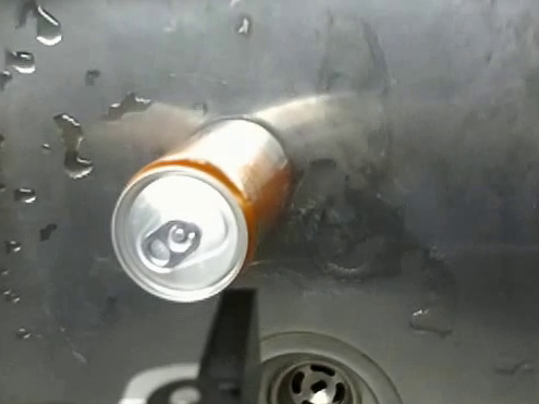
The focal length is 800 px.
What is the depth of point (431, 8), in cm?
35.9
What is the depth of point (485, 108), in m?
0.370
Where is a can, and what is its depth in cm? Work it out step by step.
Pixel: (201, 199)
Opposite edges: (156, 160), (252, 256)
Span in pixels = sqrt((252 - 156)^2 + (256 - 160)^2) = 136 px
Real span: about 5.1 cm
Depth = focal length * real span / span in pixels = 800 * 5.1 / 136 = 30.0 cm
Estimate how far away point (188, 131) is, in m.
0.390
